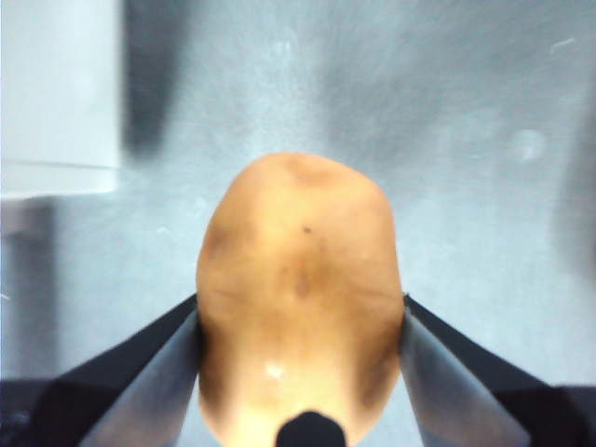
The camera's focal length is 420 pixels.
What distance separates the spot at (334,397) from the spot at (458,60)? I need it in cm. Answer in a sentence.
Answer: The distance separating the spot at (334,397) and the spot at (458,60) is roughly 21.8cm.
20cm: is the spot at (159,65) farther than that from the camera? Answer yes or no.
Answer: yes
Depth reading at the spot at (341,383)? I need it in cm. Answer in a sentence.
Answer: The range from the camera to the spot at (341,383) is 10.0cm.
Guess how far the spot at (458,60) is from the lens. I need it in cm. Answer in a sentence.
Answer: Seen from the camera, the spot at (458,60) lies at a depth of 24.8cm.
